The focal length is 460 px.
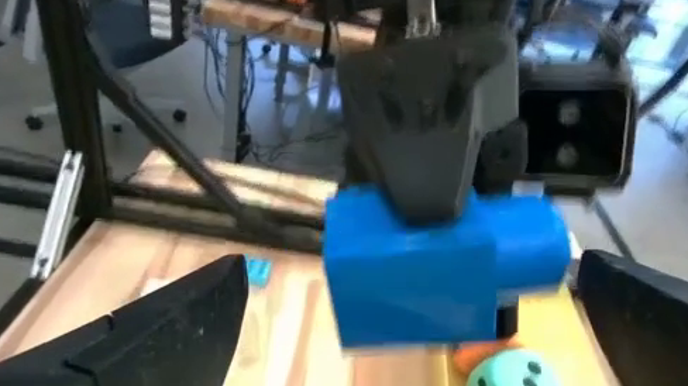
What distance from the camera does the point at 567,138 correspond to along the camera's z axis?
0.183m

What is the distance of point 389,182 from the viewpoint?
11.0 centimetres

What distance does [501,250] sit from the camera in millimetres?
99

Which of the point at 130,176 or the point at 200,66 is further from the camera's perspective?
the point at 200,66

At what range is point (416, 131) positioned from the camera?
12.3cm

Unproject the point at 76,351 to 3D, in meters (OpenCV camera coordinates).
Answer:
(-0.036, 0.022, 0.065)

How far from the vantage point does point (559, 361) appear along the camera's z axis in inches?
20.39

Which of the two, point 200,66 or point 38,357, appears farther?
point 200,66

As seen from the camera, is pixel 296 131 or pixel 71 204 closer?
pixel 71 204

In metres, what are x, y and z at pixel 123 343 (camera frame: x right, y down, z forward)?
(-0.031, 0.021, 0.066)

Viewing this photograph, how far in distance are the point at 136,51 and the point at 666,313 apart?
1.974 m

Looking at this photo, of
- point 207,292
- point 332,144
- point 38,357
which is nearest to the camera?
point 38,357

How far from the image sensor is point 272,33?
1.517m

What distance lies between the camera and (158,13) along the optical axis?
63.37 inches

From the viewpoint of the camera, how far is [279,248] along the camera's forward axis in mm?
666

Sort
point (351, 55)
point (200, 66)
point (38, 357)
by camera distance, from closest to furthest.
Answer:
1. point (38, 357)
2. point (351, 55)
3. point (200, 66)

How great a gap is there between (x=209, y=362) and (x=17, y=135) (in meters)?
2.543

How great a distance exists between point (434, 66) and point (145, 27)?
1922mm

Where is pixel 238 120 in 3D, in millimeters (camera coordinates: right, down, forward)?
(-381, -266, 1726)

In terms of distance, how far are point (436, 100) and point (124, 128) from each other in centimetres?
232.7

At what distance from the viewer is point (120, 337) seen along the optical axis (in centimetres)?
6.8

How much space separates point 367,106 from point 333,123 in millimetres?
2412
